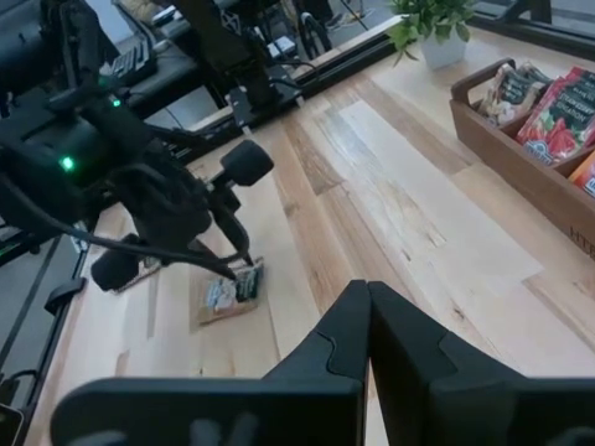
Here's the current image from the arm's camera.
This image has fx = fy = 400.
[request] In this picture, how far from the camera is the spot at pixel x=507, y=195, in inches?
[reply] 14.1 inches
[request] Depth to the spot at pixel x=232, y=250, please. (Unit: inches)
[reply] 19.1 inches
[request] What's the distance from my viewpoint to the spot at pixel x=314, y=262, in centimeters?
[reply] 40.8 centimeters
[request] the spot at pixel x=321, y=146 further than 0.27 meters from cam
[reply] yes
